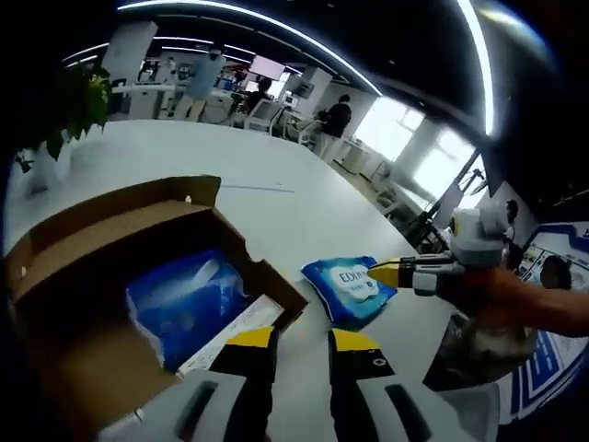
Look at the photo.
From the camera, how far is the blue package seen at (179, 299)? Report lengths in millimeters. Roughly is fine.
144 mm.
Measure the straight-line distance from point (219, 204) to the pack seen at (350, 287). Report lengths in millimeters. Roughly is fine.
291 mm.
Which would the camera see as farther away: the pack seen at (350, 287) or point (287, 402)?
The pack seen at (350, 287).
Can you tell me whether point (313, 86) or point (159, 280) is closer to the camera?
Point (159, 280).
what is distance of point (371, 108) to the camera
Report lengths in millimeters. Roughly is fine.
3834 mm.
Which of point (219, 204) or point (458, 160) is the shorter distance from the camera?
Point (219, 204).
